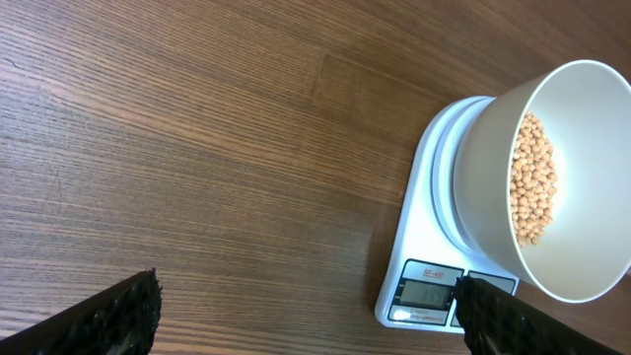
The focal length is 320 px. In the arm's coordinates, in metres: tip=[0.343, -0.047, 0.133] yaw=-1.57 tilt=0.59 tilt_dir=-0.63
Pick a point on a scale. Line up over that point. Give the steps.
Scale: pixel (437, 255)
Going straight down, the gripper lands at: (241, 226)
Gap right in the picture ≈ 0.160 m
Gap up in the picture ≈ -0.030 m
Picture right, in the arm's axes = (cos(yaw), sin(yaw)) = (cos(-1.57), sin(-1.57)) = (0.001, -1.000)
Picture up, in the arm's axes = (-sin(yaw), cos(yaw)) = (1.000, 0.001)
Move = gap right × picture right + gap up × picture up = 0.160 × (0.001, -1.000) + (-0.030) × (1.000, 0.001) = (-0.030, -0.160) m
New position = tip + move = (0.343, -0.047) + (-0.030, -0.160) = (0.313, -0.207) m
Length of the move = √((-0.030)² + (-0.160)²) = 0.163 m
Already lined up (within 0.02 m)? 0.163 ≥ 0.02, so no
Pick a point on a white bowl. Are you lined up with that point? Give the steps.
White bowl: pixel (577, 261)
Going straight down, the gripper lands at: (241, 226)
Gap right in the picture ≈ 0.252 m
Gap up in the picture ≈ -0.030 m
Picture right, in the arm's axes = (cos(yaw), sin(yaw)) = (cos(-1.57), sin(-1.57)) = (0.001, -1.000)
Picture up, in the arm's axes = (-sin(yaw), cos(yaw)) = (1.000, 0.001)
Move = gap right × picture right + gap up × picture up = 0.252 × (0.001, -1.000) + (-0.030) × (1.000, 0.001) = (-0.030, -0.252) m
New position = tip + move = (0.343, -0.047) + (-0.030, -0.252) = (0.313, -0.299) m
Length of the move = √((-0.030)² + (-0.252)²) = 0.254 m
Lined up (within 0.02 m)? 0.254 ≥ 0.02, so no
